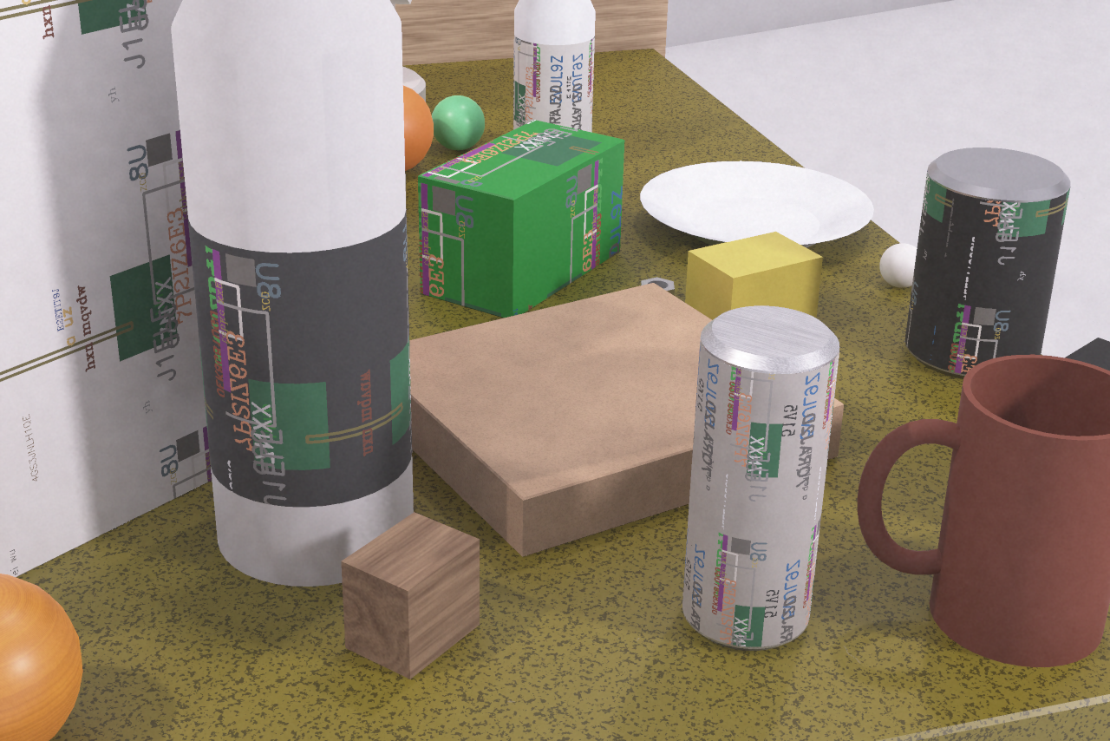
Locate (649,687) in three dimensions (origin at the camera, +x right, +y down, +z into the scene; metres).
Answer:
(0.037, 0.125, 0.634)

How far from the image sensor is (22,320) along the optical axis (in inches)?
25.72

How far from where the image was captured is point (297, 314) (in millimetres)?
632

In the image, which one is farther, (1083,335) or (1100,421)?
(1083,335)

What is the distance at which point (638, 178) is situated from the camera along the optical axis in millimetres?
1143

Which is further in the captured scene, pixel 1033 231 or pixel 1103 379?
pixel 1033 231

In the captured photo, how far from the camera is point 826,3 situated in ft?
15.828

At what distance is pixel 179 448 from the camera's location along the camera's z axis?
74.2 centimetres

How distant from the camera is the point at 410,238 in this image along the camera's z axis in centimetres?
103.7

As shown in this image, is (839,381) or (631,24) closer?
(839,381)

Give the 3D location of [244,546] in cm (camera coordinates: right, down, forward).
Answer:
(-13.3, 7.5, 69.0)

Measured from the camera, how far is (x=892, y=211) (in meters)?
3.468

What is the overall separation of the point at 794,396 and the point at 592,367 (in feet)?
0.736

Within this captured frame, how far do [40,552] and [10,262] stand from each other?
13.5cm

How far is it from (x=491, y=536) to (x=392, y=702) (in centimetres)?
12.3

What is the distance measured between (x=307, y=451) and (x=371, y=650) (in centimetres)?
8.5

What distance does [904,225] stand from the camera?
3.398 m
